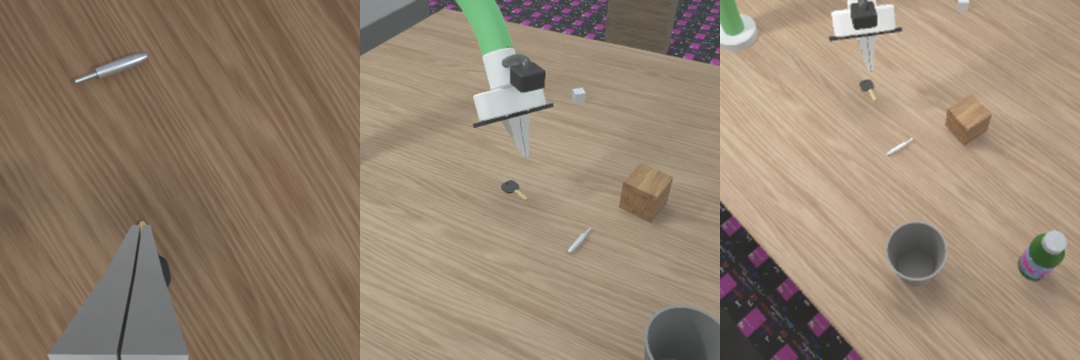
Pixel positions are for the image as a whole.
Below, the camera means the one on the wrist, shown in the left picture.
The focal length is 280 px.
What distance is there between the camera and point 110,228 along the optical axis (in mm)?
215

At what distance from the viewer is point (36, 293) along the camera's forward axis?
0.207 metres

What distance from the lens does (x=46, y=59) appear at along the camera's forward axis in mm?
214

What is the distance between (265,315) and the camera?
225 mm

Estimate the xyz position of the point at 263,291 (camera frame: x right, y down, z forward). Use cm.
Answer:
(6.6, 8.9, 22.5)

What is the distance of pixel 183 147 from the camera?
22.2cm

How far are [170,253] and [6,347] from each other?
0.452ft

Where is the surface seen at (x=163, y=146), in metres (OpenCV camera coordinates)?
(-0.013, -0.027, 0.221)

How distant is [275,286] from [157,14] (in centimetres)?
23.6

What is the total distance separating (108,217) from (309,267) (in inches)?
6.50

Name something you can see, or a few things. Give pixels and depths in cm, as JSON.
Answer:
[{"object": "plug", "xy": [114, 67], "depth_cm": 21.0}]

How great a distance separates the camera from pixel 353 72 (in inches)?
9.41

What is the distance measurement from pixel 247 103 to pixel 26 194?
0.610 ft

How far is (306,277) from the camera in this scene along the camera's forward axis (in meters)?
0.229

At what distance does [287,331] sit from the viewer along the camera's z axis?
0.226 m

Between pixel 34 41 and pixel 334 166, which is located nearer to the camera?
pixel 34 41
